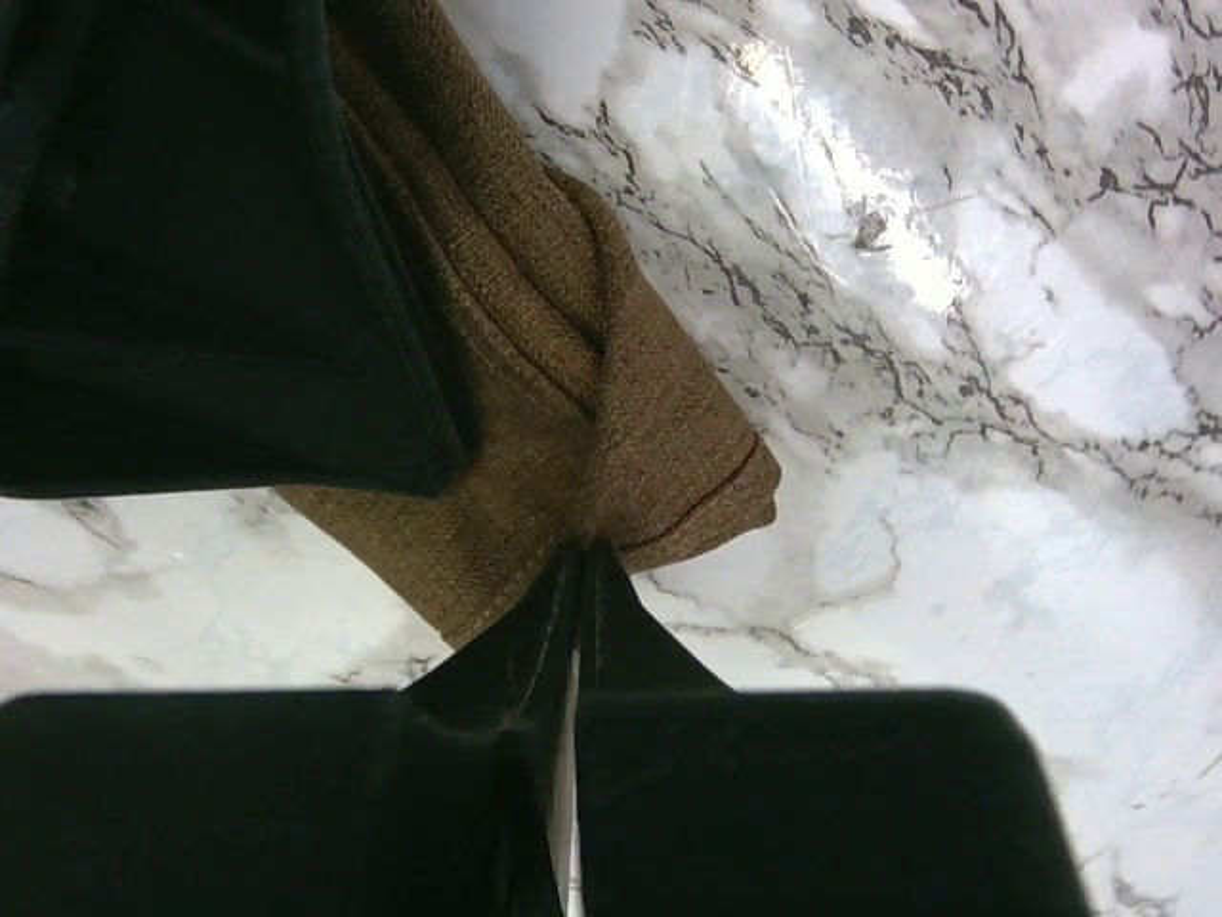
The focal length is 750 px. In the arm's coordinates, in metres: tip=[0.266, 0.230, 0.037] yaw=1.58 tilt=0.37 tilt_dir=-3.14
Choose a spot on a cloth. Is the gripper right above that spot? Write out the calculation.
Cloth: pixel (617, 440)
Spot straight below the gripper: (586, 536)
Error right in the picture ≈ 0.007 m
Error up in the picture ≈ 0.022 m
Picture right, in the arm's axes = (cos(yaw), sin(yaw)) = (cos(1.58), sin(1.58)) = (-0.009, 1.000)
Picture up, in the arm's axes = (-sin(yaw), cos(yaw)) = (-1.000, -0.009)
Move = error right × picture right + error up × picture up = 0.007 × (-0.009, 1.000) + 0.022 × (-1.000, -0.009) = (-0.022, 0.007) m
New position = tip + move = (0.266, 0.230) + (-0.022, 0.007) = (0.244, 0.237) m
Distance to move = √((-0.022)² + 0.007²) = 0.023 m
Lined up (within 0.02 m)? 0.023 ≥ 0.02, so no
